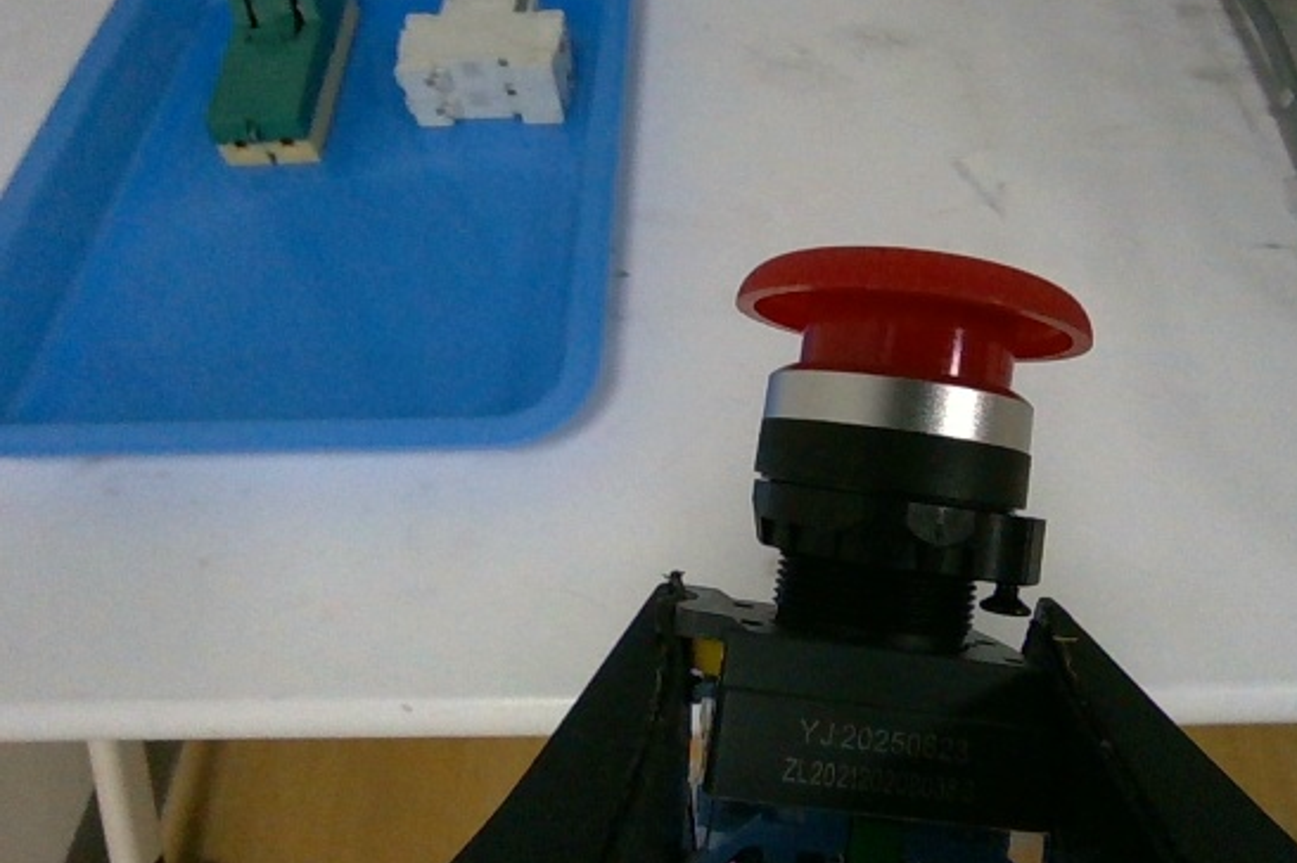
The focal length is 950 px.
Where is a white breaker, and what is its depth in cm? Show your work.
Position in the image: (487, 58)
Edge pixels: (399, 54), (570, 54)
Apparent size = 570 - 399 = 171 px
Real size: about 8.1 cm
Distance = focal length * real size / apparent size = 950 * 8.1 / 171 = 45.0 cm
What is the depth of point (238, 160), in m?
0.455
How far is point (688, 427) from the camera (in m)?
0.381
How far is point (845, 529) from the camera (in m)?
0.087
